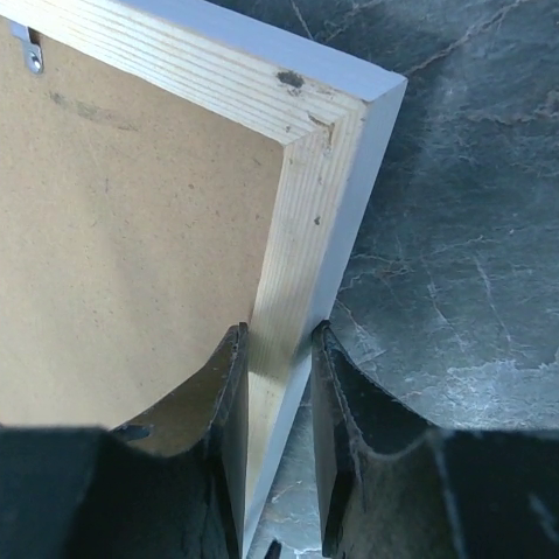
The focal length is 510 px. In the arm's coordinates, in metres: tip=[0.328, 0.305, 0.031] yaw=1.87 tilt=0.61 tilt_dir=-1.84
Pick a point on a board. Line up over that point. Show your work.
Board: at (75, 214)
Going straight down, the gripper lands at: (282, 337)
Error right in the picture ≈ -0.093 m
Error up in the picture ≈ 0.015 m
Picture right, in the arm's axes = (cos(yaw), sin(yaw)) = (cos(1.87), sin(1.87)) = (-0.295, 0.956)
Picture up, in the arm's axes = (-sin(yaw), cos(yaw)) = (-0.956, -0.295)
Move = error right × picture right + error up × picture up = -0.093 × (-0.295, 0.956) + 0.015 × (-0.956, -0.295) = (0.013, -0.093) m
Target = tip + move = (0.328, 0.305) + (0.013, -0.093) = (0.341, 0.212) m
Distance to move = √(0.013² + (-0.093)²) = 0.094 m
Already lined up (within 0.02 m)? 0.094 ≥ 0.02, so no
